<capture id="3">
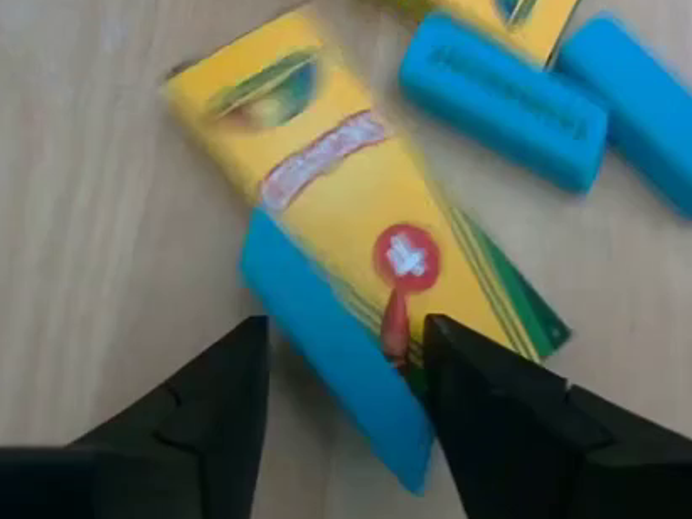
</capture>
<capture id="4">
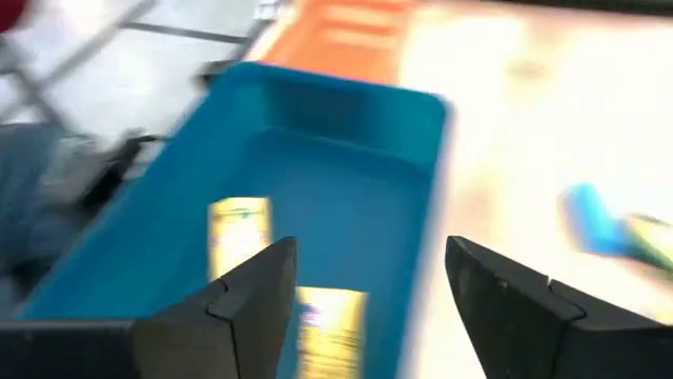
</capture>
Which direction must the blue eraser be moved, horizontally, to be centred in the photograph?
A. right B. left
B.
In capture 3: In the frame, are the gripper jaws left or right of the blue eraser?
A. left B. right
A.
